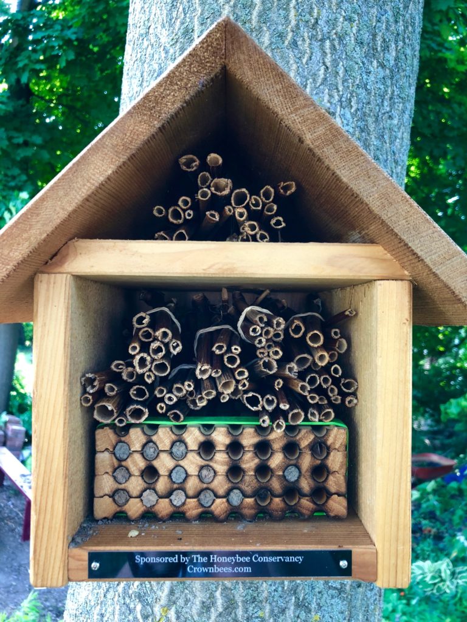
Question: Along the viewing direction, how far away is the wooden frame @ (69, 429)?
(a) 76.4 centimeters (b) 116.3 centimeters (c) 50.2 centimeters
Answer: c

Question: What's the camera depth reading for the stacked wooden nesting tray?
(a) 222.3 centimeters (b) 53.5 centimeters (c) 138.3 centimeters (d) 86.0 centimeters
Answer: b

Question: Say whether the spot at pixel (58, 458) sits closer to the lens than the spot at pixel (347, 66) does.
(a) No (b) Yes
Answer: b

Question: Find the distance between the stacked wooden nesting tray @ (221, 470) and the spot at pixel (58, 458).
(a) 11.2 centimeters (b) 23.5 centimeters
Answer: a

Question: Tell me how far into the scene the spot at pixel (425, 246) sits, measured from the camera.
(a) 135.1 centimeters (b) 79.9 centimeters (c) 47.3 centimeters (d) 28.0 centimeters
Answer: c

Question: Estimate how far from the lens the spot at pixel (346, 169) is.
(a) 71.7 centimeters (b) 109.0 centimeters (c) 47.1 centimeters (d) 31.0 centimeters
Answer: c

